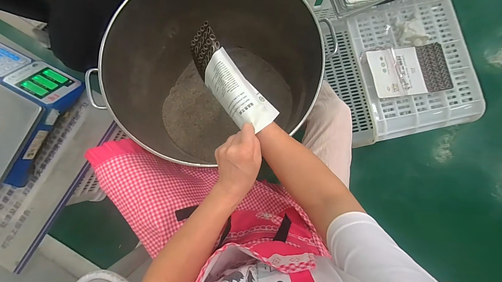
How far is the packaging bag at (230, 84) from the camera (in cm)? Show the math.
Edge pixels: (194, 35), (266, 126)
Actual size ≈ 21.6 cm
Apparent size = √((266 - 194)² + (126 - 35)²) = 116 px
Focal length ≈ 220 px
Depth = focal length × actual size / apparent size = 220 × 21.6 / 116 = 41.0 cm
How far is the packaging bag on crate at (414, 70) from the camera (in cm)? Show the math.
Edge pixels: (372, 75), (448, 66)
Actual size ≈ 21.0 cm
Apparent size = √((448 - 372)² + (75 - 66)²) = 77 px
Depth = focal length × actual size / apparent size = 220 × 21.0 / 77 = 60.0 cm
